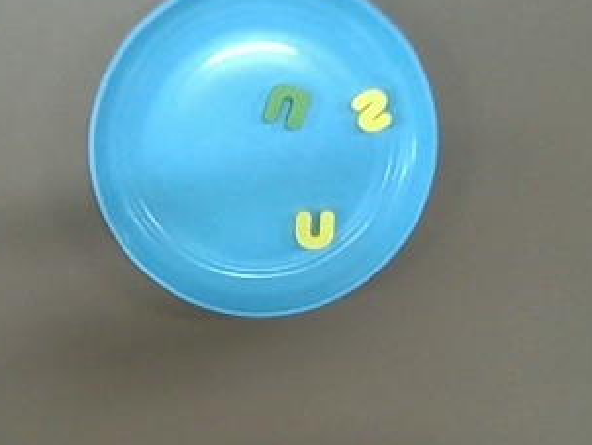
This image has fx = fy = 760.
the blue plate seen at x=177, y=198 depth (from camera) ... 45 cm
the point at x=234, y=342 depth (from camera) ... 48 cm
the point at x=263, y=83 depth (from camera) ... 44 cm
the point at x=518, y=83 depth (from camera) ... 47 cm
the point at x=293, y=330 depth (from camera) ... 49 cm
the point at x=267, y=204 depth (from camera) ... 46 cm
